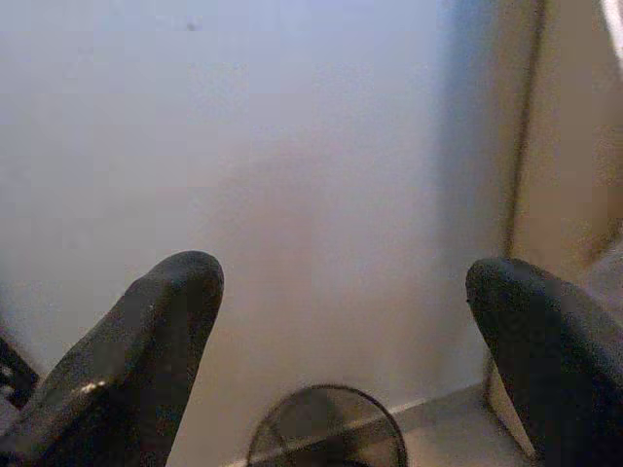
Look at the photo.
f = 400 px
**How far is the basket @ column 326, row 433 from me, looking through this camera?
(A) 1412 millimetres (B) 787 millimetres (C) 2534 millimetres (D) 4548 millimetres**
B

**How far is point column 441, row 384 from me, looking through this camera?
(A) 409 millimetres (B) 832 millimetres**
B

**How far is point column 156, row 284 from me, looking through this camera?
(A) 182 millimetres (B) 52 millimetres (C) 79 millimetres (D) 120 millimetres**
C

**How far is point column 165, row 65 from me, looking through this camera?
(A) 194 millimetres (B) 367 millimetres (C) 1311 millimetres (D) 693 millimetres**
B

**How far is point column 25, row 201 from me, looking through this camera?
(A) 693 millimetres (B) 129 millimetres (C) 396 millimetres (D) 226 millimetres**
C

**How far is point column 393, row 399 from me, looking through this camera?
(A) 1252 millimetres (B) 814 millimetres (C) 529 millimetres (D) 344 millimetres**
B

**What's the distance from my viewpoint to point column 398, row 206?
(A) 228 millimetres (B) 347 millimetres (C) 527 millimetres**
C

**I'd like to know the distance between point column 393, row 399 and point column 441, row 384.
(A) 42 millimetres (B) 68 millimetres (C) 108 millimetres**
C

